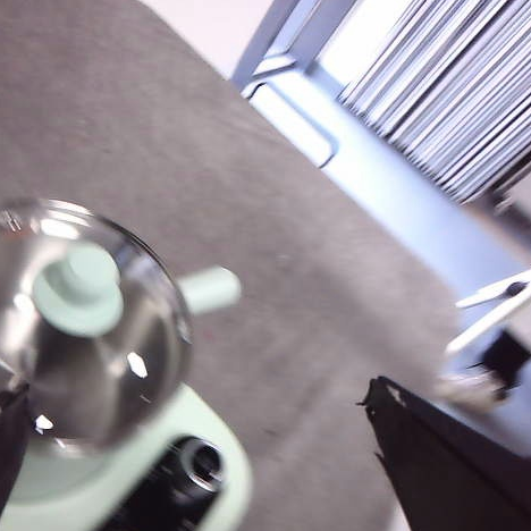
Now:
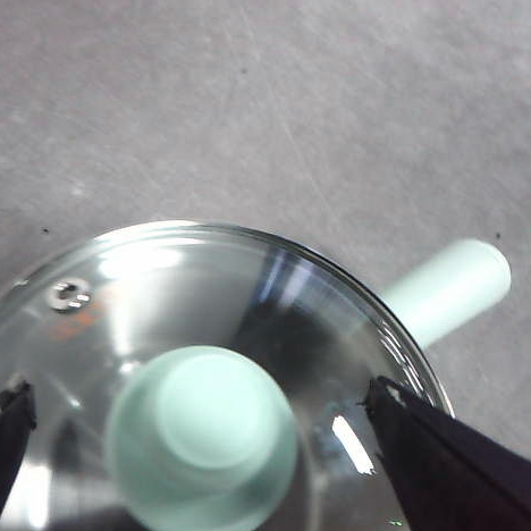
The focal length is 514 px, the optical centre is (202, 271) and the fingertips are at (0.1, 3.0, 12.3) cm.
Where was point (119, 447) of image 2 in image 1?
[39, 286]
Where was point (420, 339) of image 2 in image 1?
[189, 310]
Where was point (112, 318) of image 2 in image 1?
[30, 242]
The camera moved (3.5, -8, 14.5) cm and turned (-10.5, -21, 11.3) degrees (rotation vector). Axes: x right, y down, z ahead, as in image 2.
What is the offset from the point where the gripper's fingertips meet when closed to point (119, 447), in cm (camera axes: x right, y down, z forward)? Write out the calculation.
Same point in image 1: (39, 286)
Lens distortion: small
Without the rotation = (39, 286) rotated by (10.5, 21, -11.3) degrees = (228, 205)
Parallax in y = 205 - 447 = -242 px
Pixels from centre = 205 - 271 = -66 px
Depth = (focal length * move down - pixels from centre * move ahead) / parallax = (514 * (-8) - (-66) * 14.5) / (-242) = (-4112 - (-957)) / (-242) = -3155 / (-242) = 13.0 cm
Right of the camera = (x - centre x) * depth / focal length = (119 - 202) * 13.0 / 514 = -2.1 cm
Down from the camera = (y - centre y) * depth / focal length = (447 - 271) * 13.0 / 514 = 4.5 cm
Offset = (right, down, depth) - fingertips = (-2.1, 4.5, 13.0) - (0.1, 3.0, 12.3) = (-2.2, 1.5, 0.7) cm
Is that point where the fingertips would close? maybe
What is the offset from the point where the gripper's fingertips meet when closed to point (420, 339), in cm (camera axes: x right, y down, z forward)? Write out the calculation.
Same point in image 1: (189, 310)
Lens distortion: small
Without the rotation = (189, 310) rotated by (10.5, 21, -11.3) degrees = (383, 197)
Parallax in y = 197 - 339 = -142 px
Pixels from centre = 197 - 271 = -74 px
Depth = (focal length * move down - pixels from centre * move ahead) / parallax = (514 * (-8) - (-74) * 14.5) / (-142) = (-4112 - (-1073)) / (-142) = -3039 / (-142) = 21.4 cm
Right of the camera = (x - centre x) * depth / focal length = (420 - 202) * 21.4 / 514 = 9.1 cm
Down from the camera = (y - centre y) * depth / focal length = (339 - 271) * 21.4 / 514 = 2.8 cm
Offset = (right, down, depth) - fingertips = (9.1, 2.8, 21.4) - (0.1, 3.0, 12.3) = (9.0, -0.2, 9.1) cm
Is that point where the fingertips would close? no
